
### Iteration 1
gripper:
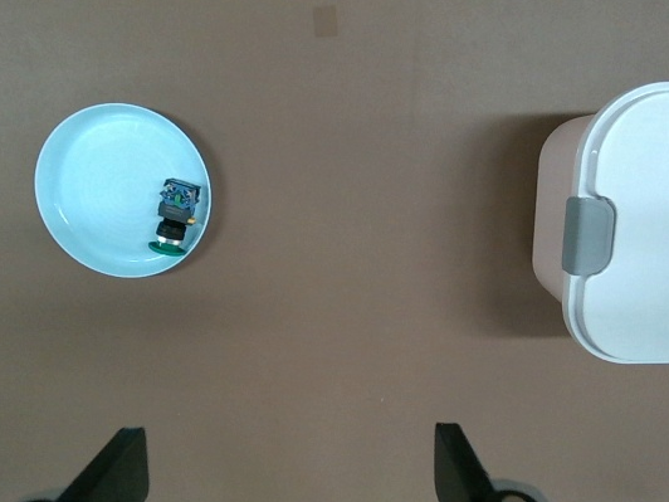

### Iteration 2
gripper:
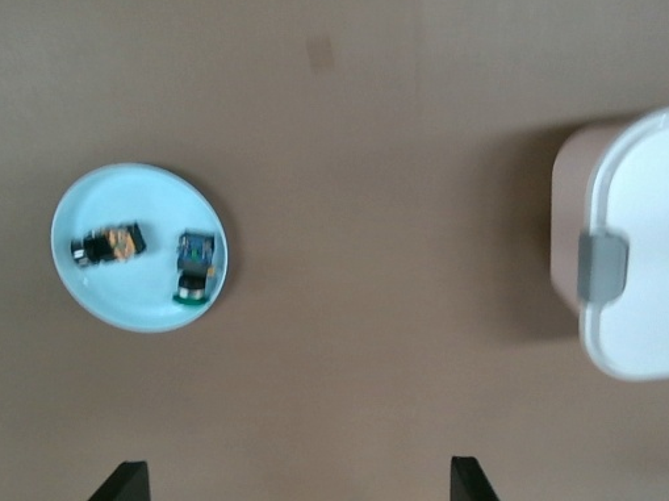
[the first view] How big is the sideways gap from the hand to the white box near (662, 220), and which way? It's 28.2 cm to the right.
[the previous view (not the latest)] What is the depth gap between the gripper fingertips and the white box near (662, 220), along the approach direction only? 23.3 cm ahead.
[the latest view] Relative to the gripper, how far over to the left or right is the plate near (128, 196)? About 20.9 cm to the left, I think.
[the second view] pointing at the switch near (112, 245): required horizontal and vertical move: 22.3 cm to the left and 6.1 cm up in the end effector's frame.
